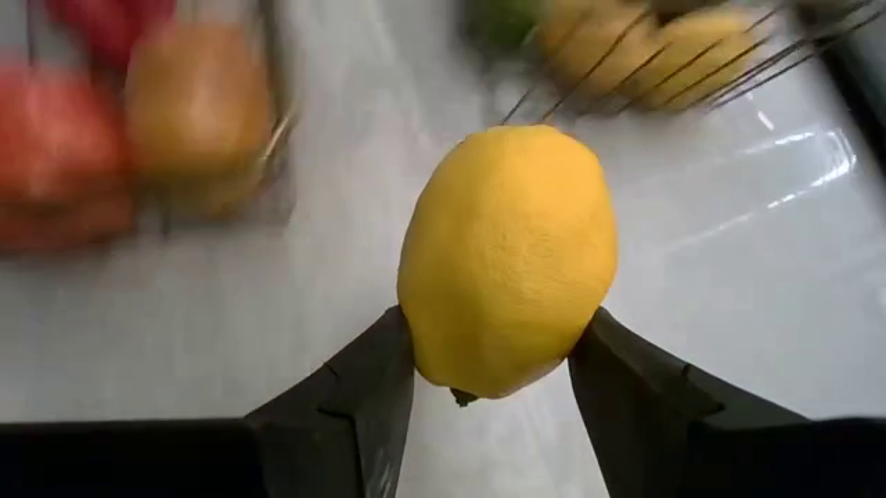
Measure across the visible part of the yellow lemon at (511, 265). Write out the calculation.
Real size ≈ 4.3 cm
Endpoints: (416, 209), (592, 314)
Size in pixels = √((592 - 416)² + (314 - 209)²) = 205 px
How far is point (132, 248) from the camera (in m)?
0.224
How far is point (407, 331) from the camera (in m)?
0.092
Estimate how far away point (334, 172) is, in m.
0.253
